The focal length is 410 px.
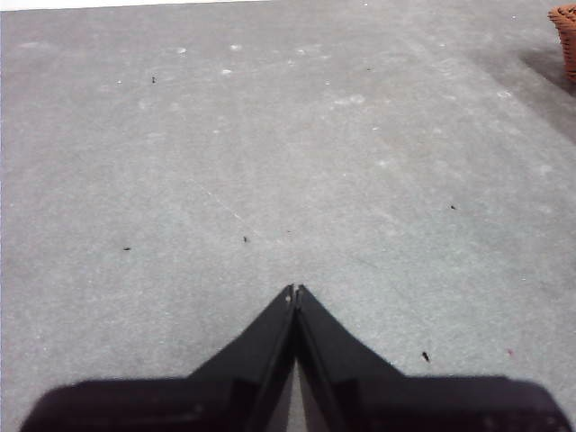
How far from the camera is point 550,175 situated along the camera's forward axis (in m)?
0.319

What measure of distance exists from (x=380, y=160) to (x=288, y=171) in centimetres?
7.6

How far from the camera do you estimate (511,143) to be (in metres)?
0.353

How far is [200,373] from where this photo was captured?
0.081 m

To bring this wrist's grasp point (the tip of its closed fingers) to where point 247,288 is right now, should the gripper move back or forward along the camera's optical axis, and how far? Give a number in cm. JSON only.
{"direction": "forward", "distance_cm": 10.3}

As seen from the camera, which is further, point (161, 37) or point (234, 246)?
point (161, 37)

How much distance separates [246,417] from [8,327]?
20.9 cm

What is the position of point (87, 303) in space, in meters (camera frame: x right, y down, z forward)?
(-0.114, 0.048, 0.227)

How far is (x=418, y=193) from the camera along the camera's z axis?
30.1 centimetres

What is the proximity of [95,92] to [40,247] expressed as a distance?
8.74 inches

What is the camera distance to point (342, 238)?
0.874 feet

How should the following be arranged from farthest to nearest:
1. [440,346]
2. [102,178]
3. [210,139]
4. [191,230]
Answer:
[210,139]
[102,178]
[191,230]
[440,346]

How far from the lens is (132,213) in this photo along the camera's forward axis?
0.282m

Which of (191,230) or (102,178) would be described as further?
(102,178)

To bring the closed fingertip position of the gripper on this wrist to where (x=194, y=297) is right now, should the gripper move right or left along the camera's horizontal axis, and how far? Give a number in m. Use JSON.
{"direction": "left", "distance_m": 0.056}

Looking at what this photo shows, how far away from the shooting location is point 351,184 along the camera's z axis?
0.309 metres

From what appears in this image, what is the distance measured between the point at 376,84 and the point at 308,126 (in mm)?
118

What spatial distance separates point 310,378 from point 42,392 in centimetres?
15.9

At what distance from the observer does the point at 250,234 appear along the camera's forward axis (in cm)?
26.8

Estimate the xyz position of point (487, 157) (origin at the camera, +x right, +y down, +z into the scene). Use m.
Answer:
(0.158, -0.049, 0.337)

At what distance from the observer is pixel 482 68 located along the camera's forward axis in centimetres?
47.2

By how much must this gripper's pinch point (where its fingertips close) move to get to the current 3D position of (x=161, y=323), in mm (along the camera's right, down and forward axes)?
(-71, 30, 85)

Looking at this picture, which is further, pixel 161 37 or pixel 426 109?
pixel 161 37

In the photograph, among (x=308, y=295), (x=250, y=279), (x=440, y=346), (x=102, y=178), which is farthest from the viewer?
(x=102, y=178)

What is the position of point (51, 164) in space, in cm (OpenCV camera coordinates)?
(-19.1, -4.1, 32.3)

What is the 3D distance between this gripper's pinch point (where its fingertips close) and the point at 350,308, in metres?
0.101

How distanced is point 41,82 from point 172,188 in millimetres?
251
